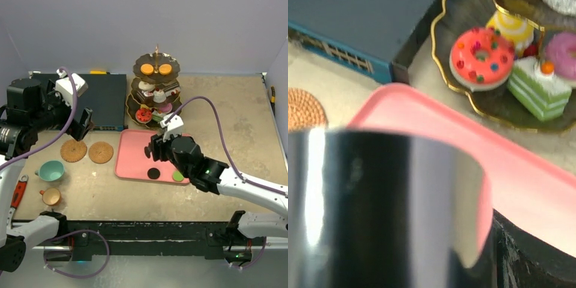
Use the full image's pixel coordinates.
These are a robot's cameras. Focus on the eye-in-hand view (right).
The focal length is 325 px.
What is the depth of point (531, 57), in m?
0.34
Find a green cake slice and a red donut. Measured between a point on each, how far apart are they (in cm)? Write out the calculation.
Green cake slice: at (537, 87), depth ≈ 32.3 cm
Red donut: at (481, 56), depth ≈ 33.6 cm
Gap in the image plane ≈ 6.5 cm
Depth gap = 33.6 − 32.3 = 1.3 cm
Straight-line distance = √(gap in the image plane² + depth gap²) = √(6.5² + 1.3²) = 6.6 cm
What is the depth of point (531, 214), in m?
0.33
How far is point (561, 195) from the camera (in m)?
0.33
